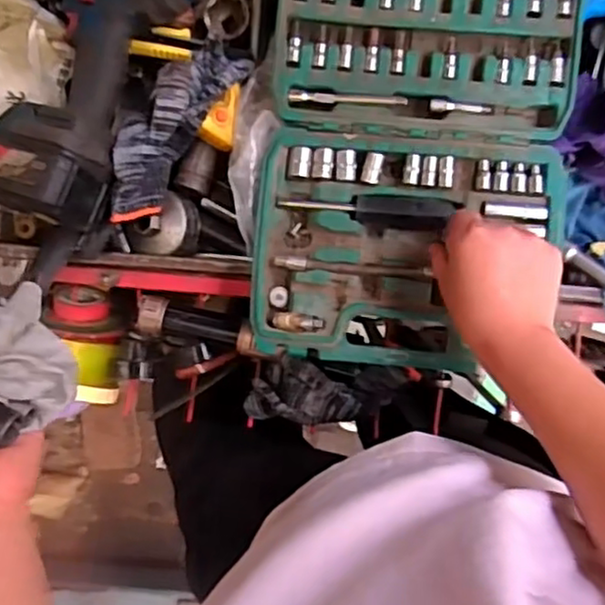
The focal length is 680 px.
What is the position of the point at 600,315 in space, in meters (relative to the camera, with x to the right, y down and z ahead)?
(0.274, 0.013, 0.637)

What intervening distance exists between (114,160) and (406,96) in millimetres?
246

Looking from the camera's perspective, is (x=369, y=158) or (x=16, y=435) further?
(x=369, y=158)

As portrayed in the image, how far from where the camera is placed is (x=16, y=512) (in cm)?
38.4

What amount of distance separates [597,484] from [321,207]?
0.303 meters

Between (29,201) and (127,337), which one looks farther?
(127,337)

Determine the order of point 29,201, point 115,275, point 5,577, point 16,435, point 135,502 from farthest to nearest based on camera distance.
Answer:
point 135,502 → point 115,275 → point 29,201 → point 16,435 → point 5,577

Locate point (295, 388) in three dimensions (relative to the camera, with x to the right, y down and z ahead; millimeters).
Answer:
(-7, 79, 625)

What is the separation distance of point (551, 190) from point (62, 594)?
111.7 cm

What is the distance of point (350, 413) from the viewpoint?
603mm

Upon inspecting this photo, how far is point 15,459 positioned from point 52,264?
0.244 meters

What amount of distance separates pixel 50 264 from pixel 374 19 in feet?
1.137

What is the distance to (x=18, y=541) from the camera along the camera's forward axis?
0.381 metres

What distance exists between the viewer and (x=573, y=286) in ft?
2.087

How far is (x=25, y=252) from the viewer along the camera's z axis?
625mm

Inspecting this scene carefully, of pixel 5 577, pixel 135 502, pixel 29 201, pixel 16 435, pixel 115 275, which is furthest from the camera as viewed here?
pixel 135 502

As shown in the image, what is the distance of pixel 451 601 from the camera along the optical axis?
26.1 cm

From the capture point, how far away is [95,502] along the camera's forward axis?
4.602 ft

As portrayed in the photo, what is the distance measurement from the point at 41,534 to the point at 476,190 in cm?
119.0

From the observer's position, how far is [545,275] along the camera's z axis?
1.599 feet

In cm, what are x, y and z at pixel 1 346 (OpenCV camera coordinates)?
(-18.5, 2.7, 41.3)

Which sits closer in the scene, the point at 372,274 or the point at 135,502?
the point at 372,274

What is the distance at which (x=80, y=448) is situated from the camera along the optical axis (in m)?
1.361
